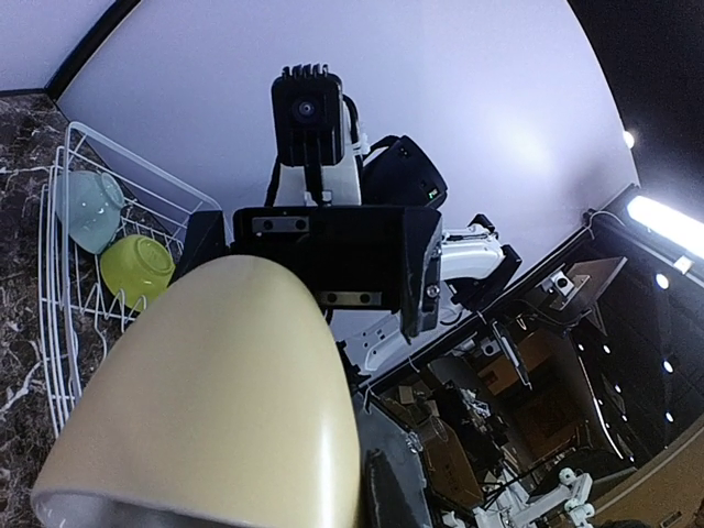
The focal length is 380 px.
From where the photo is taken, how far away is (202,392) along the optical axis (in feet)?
0.21

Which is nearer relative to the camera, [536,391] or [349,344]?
[349,344]

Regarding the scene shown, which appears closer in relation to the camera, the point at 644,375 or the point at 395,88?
the point at 395,88

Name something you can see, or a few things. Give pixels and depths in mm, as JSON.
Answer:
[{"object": "pale mint bowl", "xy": [91, 204], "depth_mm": 377}, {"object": "yellow mug", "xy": [219, 407], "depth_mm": 63}]

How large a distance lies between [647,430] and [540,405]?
5.455 feet

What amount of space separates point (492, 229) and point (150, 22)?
719 millimetres

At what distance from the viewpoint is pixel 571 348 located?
5.05 meters

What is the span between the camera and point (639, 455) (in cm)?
331.5

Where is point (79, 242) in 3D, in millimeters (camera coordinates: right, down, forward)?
(-313, -27, 375)

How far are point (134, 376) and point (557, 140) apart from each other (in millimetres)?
872

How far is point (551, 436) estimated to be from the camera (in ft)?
14.11

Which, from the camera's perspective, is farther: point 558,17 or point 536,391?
point 536,391

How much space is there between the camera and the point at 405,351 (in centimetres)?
88.8

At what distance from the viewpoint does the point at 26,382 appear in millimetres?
256

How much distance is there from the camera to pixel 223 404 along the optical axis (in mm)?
64

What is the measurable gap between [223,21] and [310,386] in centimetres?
71.6

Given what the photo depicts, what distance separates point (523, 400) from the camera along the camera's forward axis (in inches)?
194.49

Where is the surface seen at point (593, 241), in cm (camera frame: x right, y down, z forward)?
(61.5, -5.9, 78.5)
